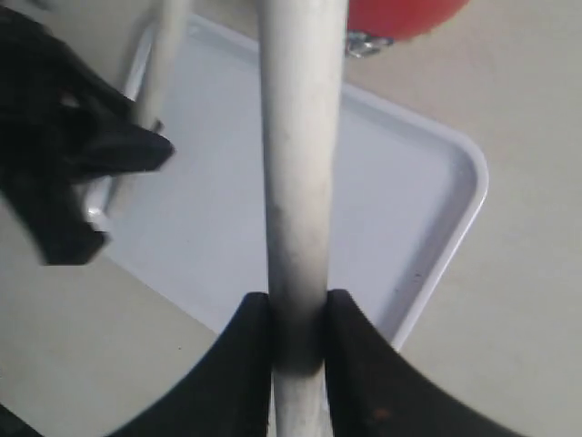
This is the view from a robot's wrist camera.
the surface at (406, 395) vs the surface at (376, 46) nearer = surface at (406, 395)
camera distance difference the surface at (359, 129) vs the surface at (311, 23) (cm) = 21.8
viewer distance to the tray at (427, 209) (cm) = 27.8
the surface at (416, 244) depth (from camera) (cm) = 28.2
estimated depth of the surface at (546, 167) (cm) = 25.7
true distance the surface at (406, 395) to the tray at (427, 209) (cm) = 22.0
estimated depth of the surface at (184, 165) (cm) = 33.6
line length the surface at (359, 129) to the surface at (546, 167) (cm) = 10.9
